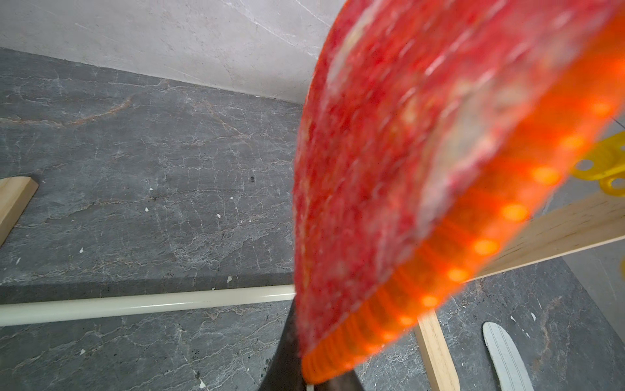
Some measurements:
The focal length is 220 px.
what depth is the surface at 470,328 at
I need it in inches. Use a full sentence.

The surface at 470,328 has a depth from the camera of 11.2 in.

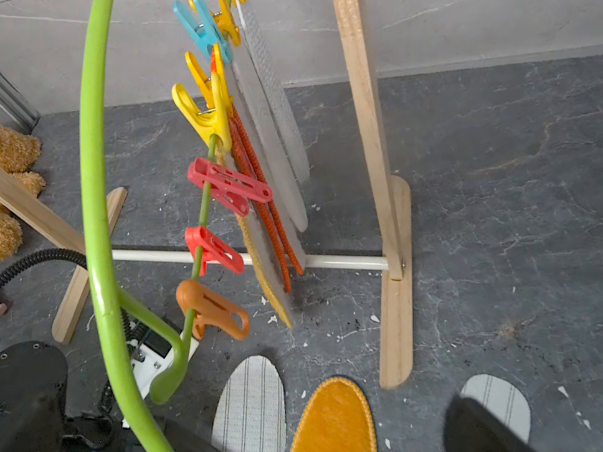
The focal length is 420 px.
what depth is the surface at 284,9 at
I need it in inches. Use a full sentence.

The surface at 284,9 has a depth from the camera of 22.5 in.

